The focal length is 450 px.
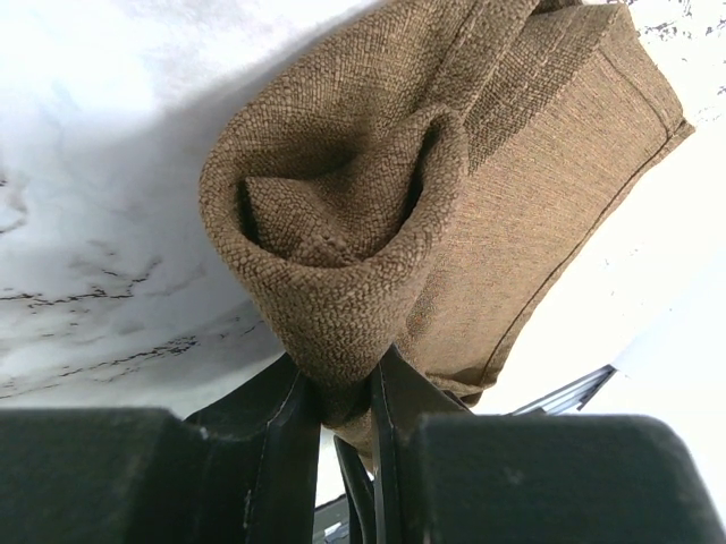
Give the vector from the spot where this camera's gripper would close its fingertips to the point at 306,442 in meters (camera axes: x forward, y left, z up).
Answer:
(-0.057, 0.006, -0.016)

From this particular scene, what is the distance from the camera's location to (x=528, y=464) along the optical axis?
1.22 inches

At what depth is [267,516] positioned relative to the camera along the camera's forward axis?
63 millimetres

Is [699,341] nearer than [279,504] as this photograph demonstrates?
No

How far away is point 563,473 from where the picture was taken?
31 mm

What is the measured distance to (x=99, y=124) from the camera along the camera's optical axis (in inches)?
2.94

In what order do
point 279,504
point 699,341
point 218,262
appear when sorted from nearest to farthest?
point 279,504 < point 218,262 < point 699,341

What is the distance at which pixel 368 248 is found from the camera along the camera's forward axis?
0.093 m

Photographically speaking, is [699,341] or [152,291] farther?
[699,341]

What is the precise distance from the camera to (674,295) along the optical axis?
582mm

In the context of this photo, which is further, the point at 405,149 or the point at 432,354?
the point at 432,354

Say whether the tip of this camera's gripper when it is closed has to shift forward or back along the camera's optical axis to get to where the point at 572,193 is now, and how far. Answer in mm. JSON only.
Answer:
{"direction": "forward", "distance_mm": 47}

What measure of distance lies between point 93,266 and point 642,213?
300mm

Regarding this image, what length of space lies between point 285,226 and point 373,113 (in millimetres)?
35

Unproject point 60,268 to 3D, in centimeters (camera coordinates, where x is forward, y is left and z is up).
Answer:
(8.7, 6.0, 0.2)

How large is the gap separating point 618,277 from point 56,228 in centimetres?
36.7

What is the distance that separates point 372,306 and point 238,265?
0.088ft

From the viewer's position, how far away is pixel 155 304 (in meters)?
0.106

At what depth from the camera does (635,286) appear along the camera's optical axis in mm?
405

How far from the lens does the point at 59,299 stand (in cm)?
9.1

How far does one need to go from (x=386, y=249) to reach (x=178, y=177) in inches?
1.74

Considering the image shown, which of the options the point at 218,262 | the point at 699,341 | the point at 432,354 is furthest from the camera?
the point at 699,341

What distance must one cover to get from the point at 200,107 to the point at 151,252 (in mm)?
34

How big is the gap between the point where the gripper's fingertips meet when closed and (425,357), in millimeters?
81

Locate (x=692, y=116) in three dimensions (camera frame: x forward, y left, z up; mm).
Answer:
(224, -167, 82)

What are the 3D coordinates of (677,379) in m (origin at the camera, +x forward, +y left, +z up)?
(0.606, -0.430, -0.140)

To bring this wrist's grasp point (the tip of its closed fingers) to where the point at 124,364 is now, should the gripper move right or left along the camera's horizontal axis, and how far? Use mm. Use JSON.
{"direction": "left", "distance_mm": 55}
